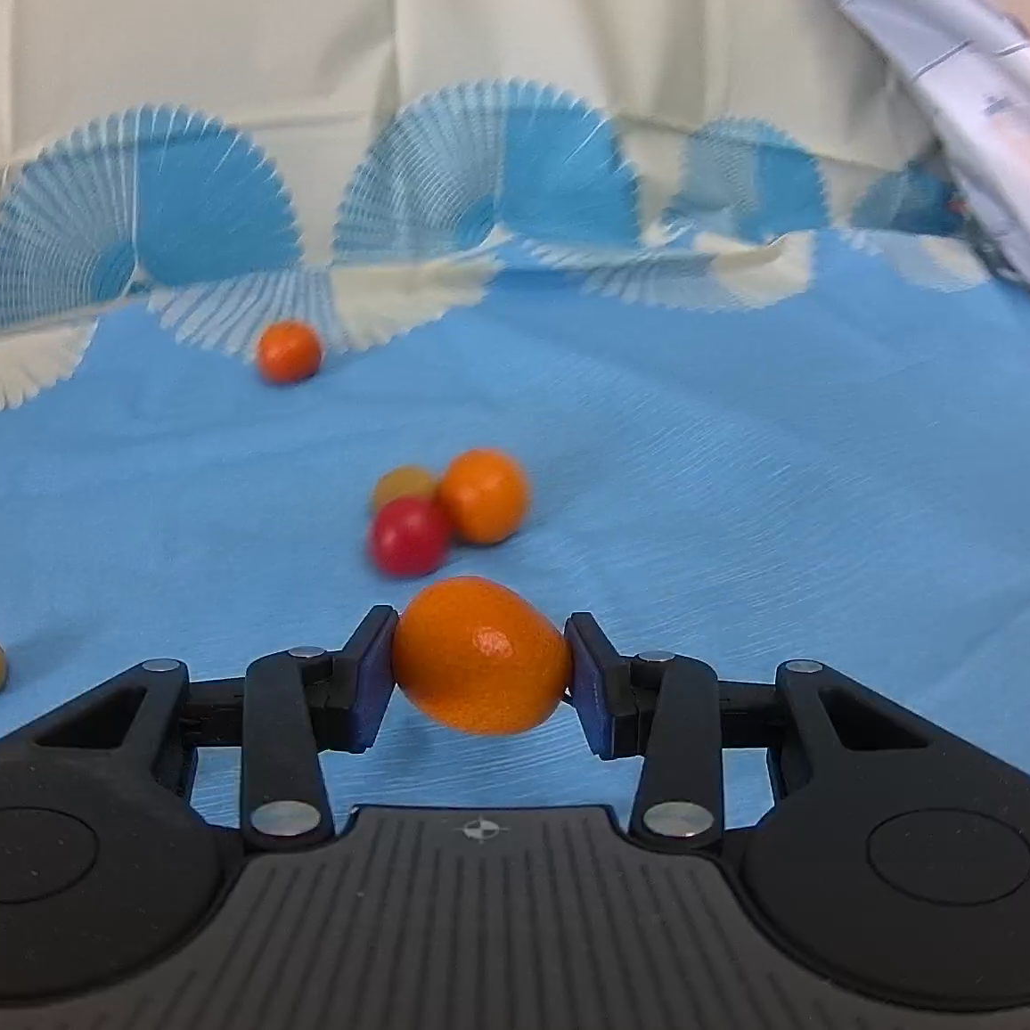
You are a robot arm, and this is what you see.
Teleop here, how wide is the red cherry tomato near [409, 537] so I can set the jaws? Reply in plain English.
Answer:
Approximately 3.0 cm.
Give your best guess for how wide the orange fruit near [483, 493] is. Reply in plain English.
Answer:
Somewhere near 3.4 cm.
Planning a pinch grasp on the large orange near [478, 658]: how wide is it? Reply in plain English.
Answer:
Roughly 3.4 cm.
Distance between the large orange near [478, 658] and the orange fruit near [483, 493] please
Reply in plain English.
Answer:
The distance is about 14.1 cm.
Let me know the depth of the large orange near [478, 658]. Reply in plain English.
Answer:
Depth: 11.8 cm.
